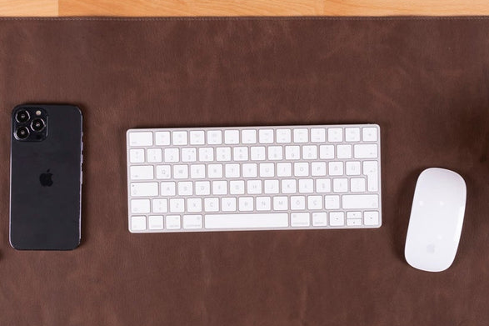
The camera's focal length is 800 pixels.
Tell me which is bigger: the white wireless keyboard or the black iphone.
The white wireless keyboard, I'd say.
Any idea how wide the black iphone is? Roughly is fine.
I'd estimate 8 cm.
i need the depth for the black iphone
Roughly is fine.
The camera is 88 cm from the black iphone.
